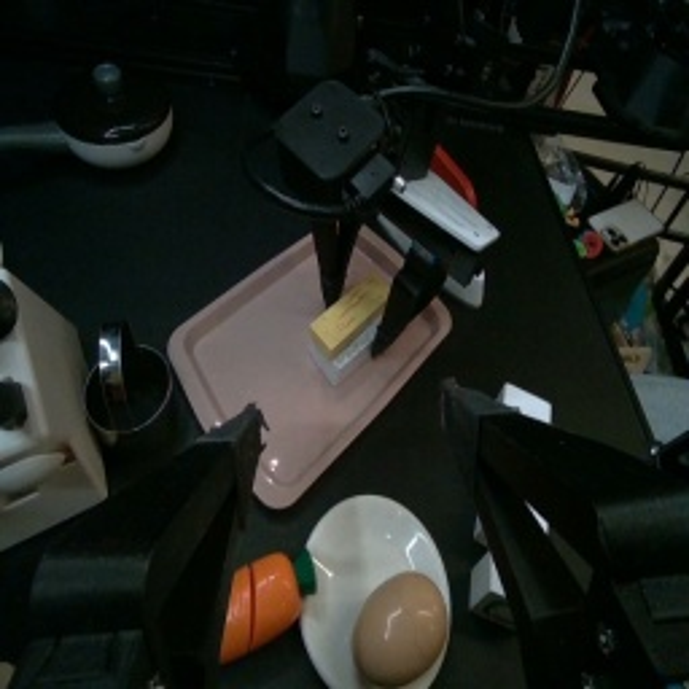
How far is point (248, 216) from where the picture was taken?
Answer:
Looks like 49.8 cm.
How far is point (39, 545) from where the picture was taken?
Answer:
Looks like 30.6 cm.
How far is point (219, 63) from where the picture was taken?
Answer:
Looks like 61.6 cm.
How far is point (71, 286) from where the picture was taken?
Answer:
Looks like 42.8 cm.
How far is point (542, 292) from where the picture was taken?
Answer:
Looks like 49.7 cm.
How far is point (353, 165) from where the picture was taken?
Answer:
Looks like 21.6 cm.
